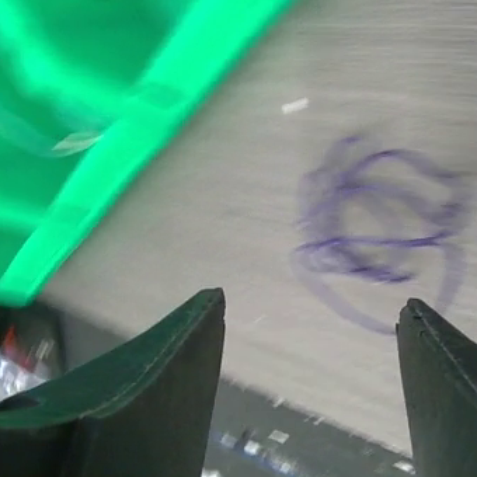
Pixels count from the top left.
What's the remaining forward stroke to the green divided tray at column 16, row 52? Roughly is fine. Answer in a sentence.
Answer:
The axial distance from the jaws to the green divided tray at column 16, row 52 is 13 centimeters.
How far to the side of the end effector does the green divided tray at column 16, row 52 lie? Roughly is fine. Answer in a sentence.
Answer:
Taken left-right from the claw, the green divided tray at column 16, row 52 is located 13 centimeters left.
